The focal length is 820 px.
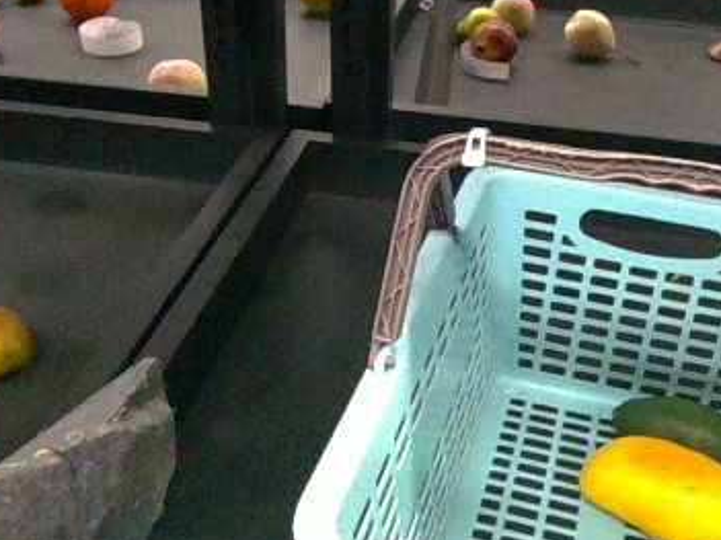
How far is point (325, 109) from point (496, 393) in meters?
0.457

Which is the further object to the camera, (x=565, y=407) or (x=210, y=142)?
(x=210, y=142)

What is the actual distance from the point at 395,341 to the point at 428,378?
0.079 meters

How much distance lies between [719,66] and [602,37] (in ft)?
0.694

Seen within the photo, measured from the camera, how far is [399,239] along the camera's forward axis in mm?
427

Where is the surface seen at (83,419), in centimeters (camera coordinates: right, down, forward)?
(-2.9, 1.5, 8.9)

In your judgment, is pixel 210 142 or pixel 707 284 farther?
pixel 210 142

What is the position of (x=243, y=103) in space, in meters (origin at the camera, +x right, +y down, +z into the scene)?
(-0.135, -0.194, 0.959)

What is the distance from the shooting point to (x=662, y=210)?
0.591m

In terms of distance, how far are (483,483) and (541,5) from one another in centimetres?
124.0

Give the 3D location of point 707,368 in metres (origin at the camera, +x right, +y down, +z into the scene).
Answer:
(0.275, 0.078, 0.633)

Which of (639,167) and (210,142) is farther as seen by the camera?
(210,142)

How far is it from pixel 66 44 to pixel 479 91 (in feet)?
2.313

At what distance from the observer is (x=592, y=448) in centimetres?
63.6

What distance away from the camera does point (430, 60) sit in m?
1.298

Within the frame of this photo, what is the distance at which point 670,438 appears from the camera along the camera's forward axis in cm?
58.1

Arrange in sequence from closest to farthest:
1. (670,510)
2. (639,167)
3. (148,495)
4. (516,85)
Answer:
(148,495) → (639,167) → (670,510) → (516,85)

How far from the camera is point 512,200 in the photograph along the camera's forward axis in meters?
0.625

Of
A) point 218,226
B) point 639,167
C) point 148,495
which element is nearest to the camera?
point 148,495

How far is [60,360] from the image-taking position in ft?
2.422

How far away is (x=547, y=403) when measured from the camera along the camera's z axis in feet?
2.220

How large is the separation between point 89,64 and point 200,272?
0.720 meters

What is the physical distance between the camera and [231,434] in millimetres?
663
